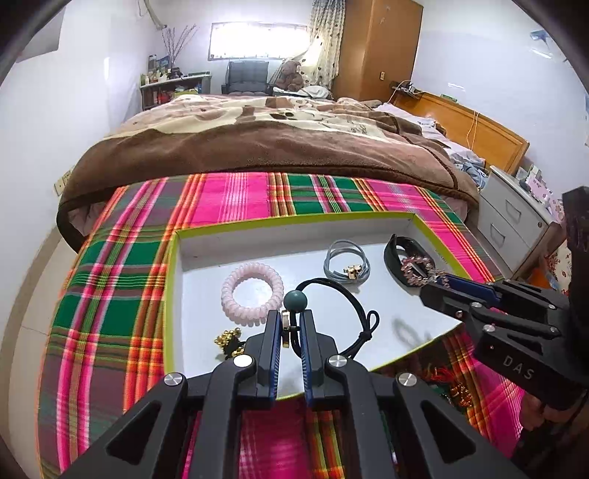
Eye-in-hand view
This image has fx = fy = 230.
From the camera's viewpoint, is the teal bead at (295, 300) closer in than the plaid cloth at (109, 294)? (yes/no)
Yes
From the camera's viewpoint, is the brown blanket at (257, 147) closer in than the shallow tray at (176, 257)? (yes/no)
No
From the camera's viewpoint, is the pink rhinestone hair clip at (418, 267) closer in than the spot at (327, 360)? (yes/no)
No
From the camera's viewpoint, is the spot at (186, 219) closer in than the spot at (392, 165)? (yes/no)
Yes
From the camera's viewpoint, is the spot at (190, 239) closer in than the spot at (428, 132)? (yes/no)
Yes
From the camera's viewpoint, is the spot at (230, 317) closer in than the spot at (164, 248)? (yes/no)
Yes
Distance between the shallow tray at (176, 257) and the spot at (164, 248) please
(in centimetres)
5.0 cm
